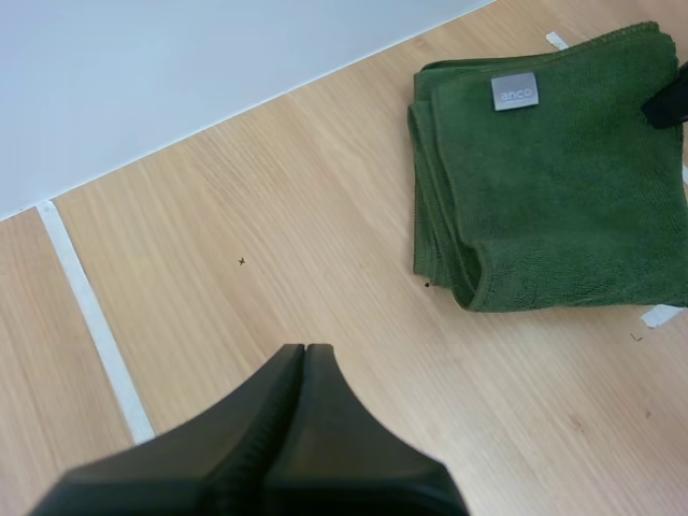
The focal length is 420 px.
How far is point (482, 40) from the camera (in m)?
0.375
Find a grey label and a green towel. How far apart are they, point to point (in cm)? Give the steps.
Grey label: pixel (514, 91), depth ≈ 30.6 cm
Green towel: pixel (550, 203), depth ≈ 29.2 cm
Difference across the image ≈ 8.7 cm
Depth difference = 30.6 − 29.2 = 1.4 cm
Total distance = √(difference across the image² + depth difference²) = √(8.7² + 1.4²) = 8.8 cm
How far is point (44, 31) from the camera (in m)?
0.213
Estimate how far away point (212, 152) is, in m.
0.327
